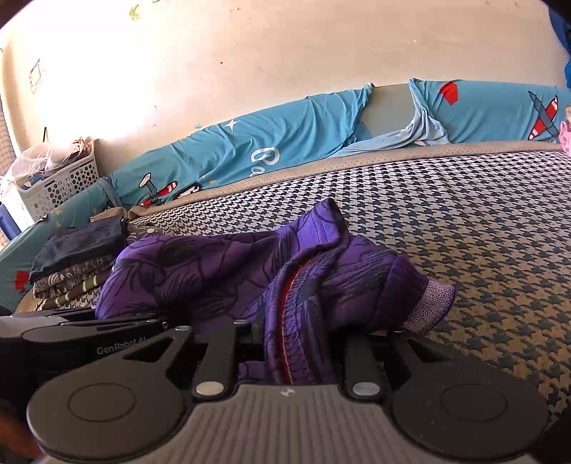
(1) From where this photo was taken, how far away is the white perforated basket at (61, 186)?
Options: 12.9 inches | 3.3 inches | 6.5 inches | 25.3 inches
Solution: 25.3 inches
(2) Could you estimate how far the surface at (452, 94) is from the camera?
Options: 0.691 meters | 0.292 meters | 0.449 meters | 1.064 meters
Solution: 0.449 meters
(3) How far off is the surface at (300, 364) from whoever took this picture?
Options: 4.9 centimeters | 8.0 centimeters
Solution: 8.0 centimeters
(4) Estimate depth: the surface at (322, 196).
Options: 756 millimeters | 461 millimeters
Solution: 461 millimeters
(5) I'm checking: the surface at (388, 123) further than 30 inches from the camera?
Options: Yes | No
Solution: No
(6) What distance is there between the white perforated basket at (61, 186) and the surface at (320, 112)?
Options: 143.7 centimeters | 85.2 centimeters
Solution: 85.2 centimeters
